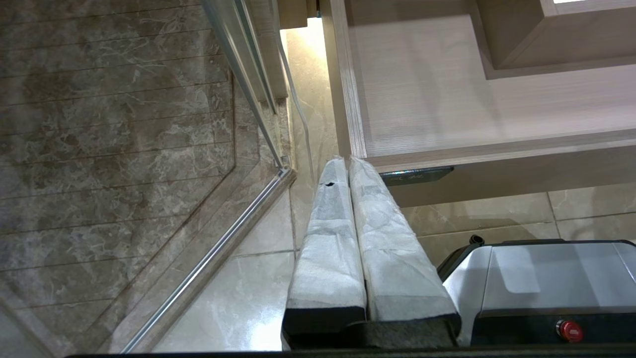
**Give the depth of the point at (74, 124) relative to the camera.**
The camera sees the point at (74, 124) at a depth of 74.7 cm.

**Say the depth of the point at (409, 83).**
The point at (409, 83) is at a depth of 50.2 cm.

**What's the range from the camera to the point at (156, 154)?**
Along the camera's viewing axis, the point at (156, 154) is 72.4 cm out.

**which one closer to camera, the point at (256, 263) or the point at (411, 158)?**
Looking at the point at (256, 263) and the point at (411, 158), what sits nearer the lens is the point at (411, 158).

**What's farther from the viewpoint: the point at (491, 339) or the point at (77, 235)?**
Of the point at (491, 339) and the point at (77, 235), the camera is farther from the point at (77, 235).

